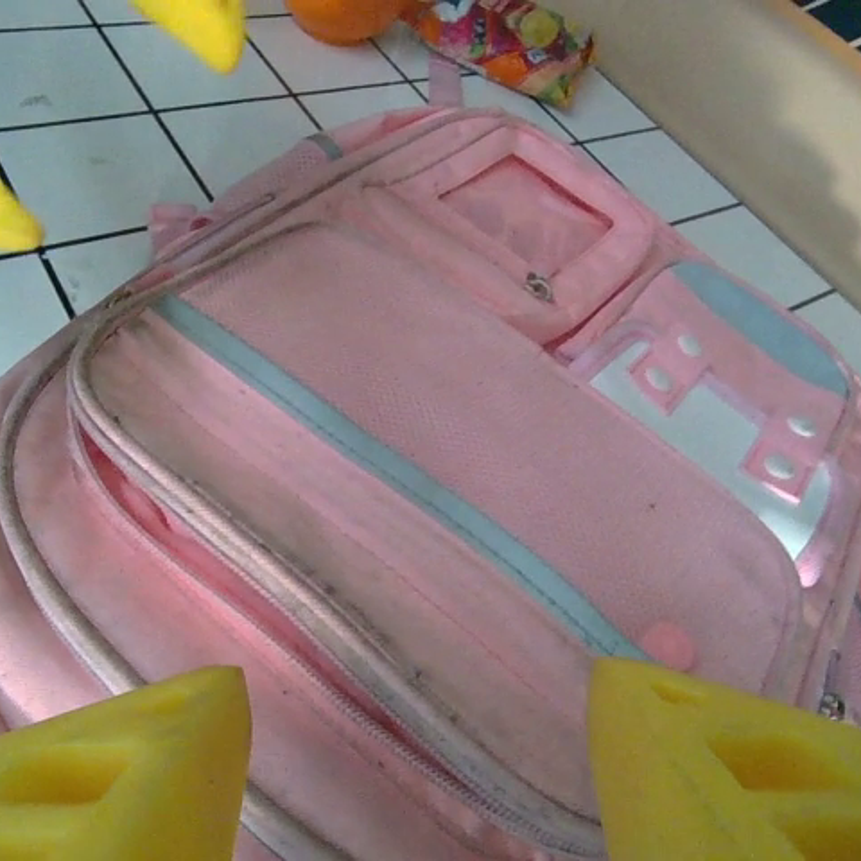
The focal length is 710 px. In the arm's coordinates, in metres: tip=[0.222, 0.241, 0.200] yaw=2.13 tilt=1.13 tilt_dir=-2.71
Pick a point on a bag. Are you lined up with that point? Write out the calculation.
Bag: pixel (426, 431)
Where the gripper would land if lowered vertically: (307, 819)
Error right in the image ≈ 0.027 m
Error up in the image ≈ 0.108 m
Image right, in the arm's axes = (cos(yaw), sin(yaw)) = (cos(2.13), sin(2.13)) = (-0.531, 0.848)
Image up, in the arm's axes = (-sin(yaw), cos(yaw)) = (-0.848, -0.531)
Move = error right * image right + error up * image up = 0.027 * (-0.531, 0.848) + 0.108 * (-0.848, -0.531) = (-0.106, -0.034) m
Goal = tip + move = (0.222, 0.241) + (-0.106, -0.034) = (0.116, 0.207) m
Distance to move = sqrt((-0.106)^2 + (-0.034)^2) = 0.111 m
Lined up (within 0.02 m)? 0.111 >= 0.02, so no
